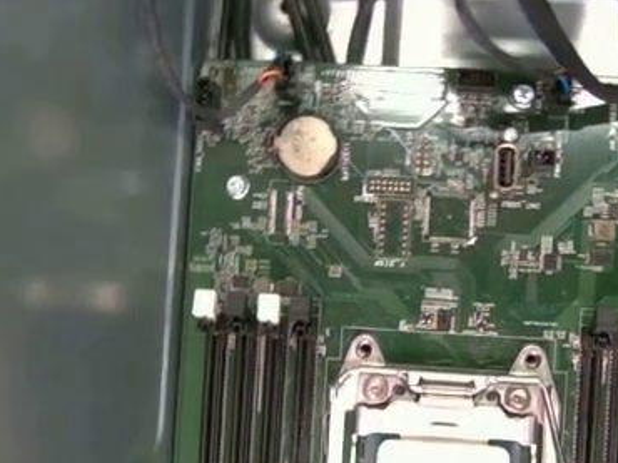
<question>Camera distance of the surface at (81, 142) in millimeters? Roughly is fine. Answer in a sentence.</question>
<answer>The depth is 169 mm.</answer>
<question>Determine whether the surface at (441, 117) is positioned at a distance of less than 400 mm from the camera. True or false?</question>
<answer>True.</answer>
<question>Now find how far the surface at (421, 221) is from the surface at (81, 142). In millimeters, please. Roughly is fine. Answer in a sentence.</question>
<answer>I'd say 107 mm.</answer>
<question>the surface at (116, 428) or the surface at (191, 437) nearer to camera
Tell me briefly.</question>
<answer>The surface at (116, 428), I think.</answer>
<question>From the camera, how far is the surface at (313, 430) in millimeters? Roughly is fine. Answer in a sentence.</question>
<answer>It's 218 mm away.</answer>
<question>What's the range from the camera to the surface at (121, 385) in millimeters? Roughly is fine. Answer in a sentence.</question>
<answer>I'd estimate 193 mm.</answer>
